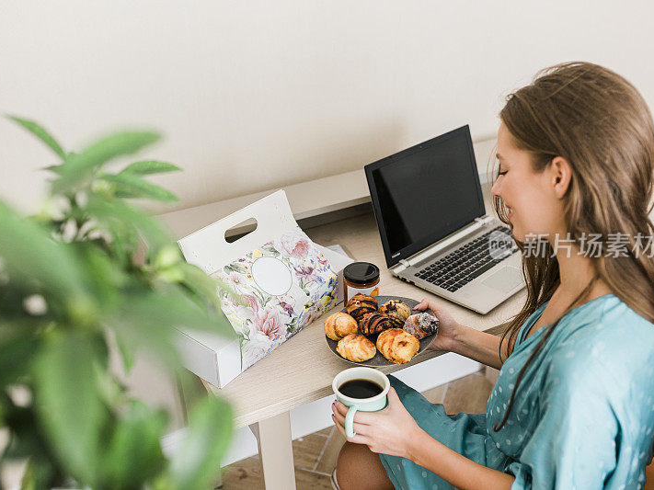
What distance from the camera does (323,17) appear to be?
4.86 ft

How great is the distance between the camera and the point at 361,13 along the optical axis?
4.98 feet

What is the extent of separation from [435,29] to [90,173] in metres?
1.50

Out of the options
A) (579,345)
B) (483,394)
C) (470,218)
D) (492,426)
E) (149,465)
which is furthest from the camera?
(483,394)

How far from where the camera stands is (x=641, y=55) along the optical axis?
202cm

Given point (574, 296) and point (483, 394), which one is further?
point (483, 394)

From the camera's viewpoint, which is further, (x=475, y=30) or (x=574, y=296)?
(x=475, y=30)

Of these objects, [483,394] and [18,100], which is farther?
[483,394]

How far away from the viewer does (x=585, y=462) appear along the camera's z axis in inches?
33.5

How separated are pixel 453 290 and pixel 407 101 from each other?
594 millimetres

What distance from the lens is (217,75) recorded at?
1418mm

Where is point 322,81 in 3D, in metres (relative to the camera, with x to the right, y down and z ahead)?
(-0.01, -0.40, 1.54)

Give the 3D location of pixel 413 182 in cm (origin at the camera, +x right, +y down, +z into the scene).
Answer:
(20, -15, 145)

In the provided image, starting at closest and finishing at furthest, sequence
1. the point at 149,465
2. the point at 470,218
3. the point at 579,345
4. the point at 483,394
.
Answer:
the point at 149,465, the point at 579,345, the point at 470,218, the point at 483,394

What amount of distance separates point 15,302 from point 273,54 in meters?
1.28

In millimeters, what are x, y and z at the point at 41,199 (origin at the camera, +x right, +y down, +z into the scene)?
(-138, -22, 302)

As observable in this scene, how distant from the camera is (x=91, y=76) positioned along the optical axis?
130 cm

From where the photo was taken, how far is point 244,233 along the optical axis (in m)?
1.43

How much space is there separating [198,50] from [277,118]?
0.83 feet

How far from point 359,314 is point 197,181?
582 millimetres

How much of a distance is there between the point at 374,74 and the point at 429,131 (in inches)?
10.1

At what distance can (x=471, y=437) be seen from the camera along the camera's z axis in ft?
3.78

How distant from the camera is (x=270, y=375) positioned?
43.8 inches
